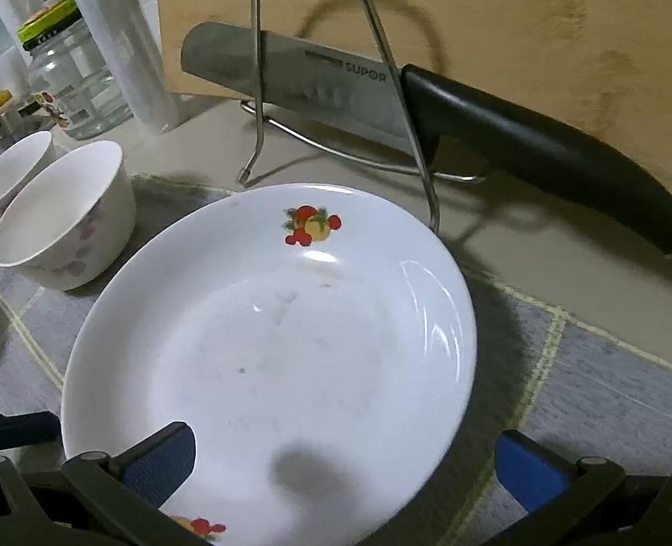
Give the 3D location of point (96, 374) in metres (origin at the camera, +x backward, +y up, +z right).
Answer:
(-0.197, -0.046, -0.115)

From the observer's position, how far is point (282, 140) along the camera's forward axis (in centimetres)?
32.6

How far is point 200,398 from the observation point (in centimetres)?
19.9

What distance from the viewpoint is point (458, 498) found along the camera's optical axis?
151 mm

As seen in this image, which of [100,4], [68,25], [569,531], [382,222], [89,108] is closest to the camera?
[569,531]

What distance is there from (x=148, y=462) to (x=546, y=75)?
0.630 ft

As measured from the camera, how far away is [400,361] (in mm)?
183

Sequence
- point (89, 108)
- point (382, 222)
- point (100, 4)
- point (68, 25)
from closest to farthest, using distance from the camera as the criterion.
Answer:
point (382, 222) < point (100, 4) < point (68, 25) < point (89, 108)

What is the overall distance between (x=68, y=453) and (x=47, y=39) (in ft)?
1.301

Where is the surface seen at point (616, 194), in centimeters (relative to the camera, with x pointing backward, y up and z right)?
(-14.4, 3.1, 10.0)

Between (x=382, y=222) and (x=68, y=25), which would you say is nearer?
(x=382, y=222)

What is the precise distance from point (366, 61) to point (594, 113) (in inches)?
3.90

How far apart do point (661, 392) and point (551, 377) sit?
5.1 centimetres

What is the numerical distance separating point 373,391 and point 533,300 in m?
0.084

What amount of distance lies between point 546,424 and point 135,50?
0.388m

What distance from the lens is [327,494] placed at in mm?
158

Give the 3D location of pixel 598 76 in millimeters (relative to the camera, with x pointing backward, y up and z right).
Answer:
(-147, 79, 100)

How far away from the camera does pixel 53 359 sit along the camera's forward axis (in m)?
0.241

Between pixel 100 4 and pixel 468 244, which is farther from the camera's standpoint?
pixel 100 4

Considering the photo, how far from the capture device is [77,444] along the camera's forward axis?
16.6 centimetres

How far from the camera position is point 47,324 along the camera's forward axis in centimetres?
26.2

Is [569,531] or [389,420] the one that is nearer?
[569,531]

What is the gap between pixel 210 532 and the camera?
15.0cm
